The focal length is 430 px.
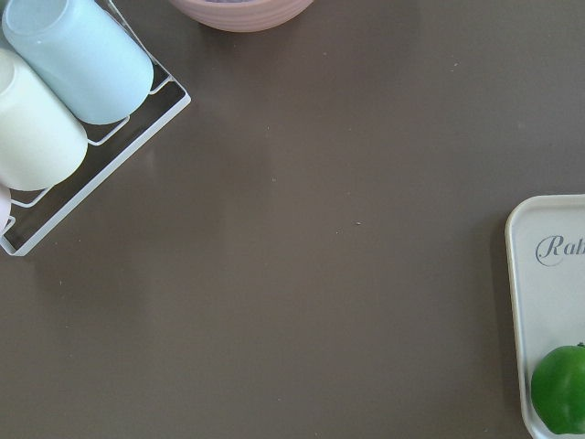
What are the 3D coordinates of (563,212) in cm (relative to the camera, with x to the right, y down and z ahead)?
(24.8, -0.9, 38.9)

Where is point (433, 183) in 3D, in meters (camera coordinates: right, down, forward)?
(0.132, -0.036, 0.400)

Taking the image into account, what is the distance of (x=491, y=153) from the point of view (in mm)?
402

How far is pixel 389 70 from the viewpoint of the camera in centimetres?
41.8

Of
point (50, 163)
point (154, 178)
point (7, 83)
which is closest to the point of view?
point (7, 83)

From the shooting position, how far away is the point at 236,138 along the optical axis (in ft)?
1.360

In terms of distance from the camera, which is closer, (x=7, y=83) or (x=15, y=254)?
(x=7, y=83)

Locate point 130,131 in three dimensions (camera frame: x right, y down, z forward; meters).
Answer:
(-0.159, -0.089, 0.416)

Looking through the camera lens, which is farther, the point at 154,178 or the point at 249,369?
the point at 154,178

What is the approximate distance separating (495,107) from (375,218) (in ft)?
0.522

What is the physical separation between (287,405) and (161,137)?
10.96 inches

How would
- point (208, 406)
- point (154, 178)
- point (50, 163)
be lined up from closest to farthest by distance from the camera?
point (50, 163) < point (208, 406) < point (154, 178)

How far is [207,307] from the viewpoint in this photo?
0.392m

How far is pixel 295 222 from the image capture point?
1.312ft

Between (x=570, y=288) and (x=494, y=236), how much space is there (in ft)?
0.262

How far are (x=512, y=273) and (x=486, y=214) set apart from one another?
5.7 centimetres

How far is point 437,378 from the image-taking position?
37.4 cm

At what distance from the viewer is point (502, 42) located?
16.42 inches

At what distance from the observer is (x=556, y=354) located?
0.348 meters

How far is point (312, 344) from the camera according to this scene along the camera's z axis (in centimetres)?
38.3

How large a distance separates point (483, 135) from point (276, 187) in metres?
0.204

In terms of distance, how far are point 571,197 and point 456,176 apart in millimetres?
103

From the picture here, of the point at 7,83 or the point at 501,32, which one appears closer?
the point at 7,83
